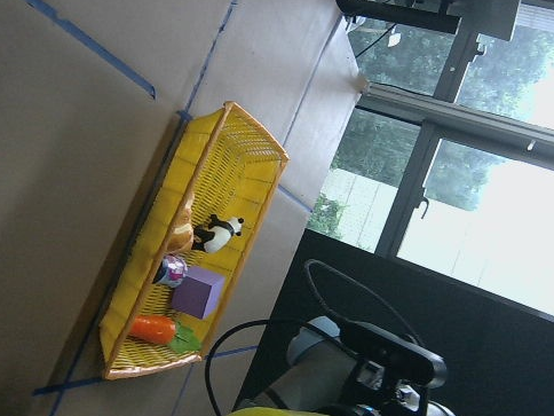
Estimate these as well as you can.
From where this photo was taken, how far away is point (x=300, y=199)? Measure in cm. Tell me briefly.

Somewhere near 138.8 cm.

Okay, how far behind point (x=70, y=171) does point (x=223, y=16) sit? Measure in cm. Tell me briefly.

About 17.0 cm further away.

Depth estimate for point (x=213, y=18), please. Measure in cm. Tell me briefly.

Maybe 73.4 cm.

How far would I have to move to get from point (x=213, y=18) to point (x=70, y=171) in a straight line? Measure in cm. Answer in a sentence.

They're about 30.1 cm apart.

